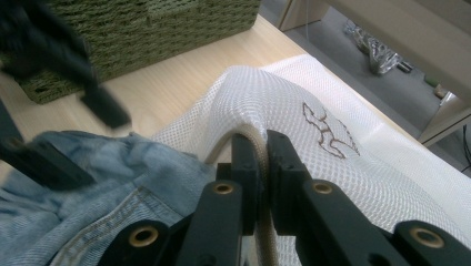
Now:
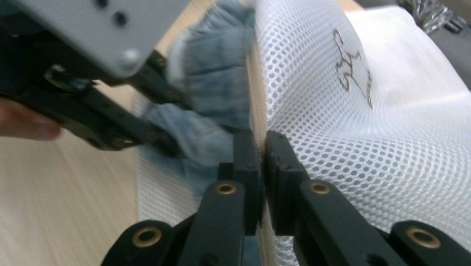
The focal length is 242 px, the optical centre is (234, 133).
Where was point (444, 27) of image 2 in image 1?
[397, 67]
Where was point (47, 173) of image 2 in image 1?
out of view
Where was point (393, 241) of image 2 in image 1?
on the gripper
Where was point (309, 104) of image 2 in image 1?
hidden
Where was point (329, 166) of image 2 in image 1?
out of view
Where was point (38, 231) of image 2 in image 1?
out of view
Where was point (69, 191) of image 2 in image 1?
out of view
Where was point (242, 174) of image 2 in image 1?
on the gripper
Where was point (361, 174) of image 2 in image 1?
out of view
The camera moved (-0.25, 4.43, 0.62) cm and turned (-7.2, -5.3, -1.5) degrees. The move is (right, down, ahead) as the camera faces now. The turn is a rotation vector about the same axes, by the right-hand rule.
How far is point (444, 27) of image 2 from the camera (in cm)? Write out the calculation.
In image 1: (397, 67)
Lens distortion: small
Corrected for the turn = (397, 67) rotated by (7.2, 5.3, 1.5) degrees = (443, 32)
Disparity in y = 32 - 27 = 5 px, too small to triangulate
Depth by eye ~ 194.5 cm
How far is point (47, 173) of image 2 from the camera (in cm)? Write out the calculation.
In image 1: out of view, so can't triangulate
Depth by eye ~ 20.1 cm
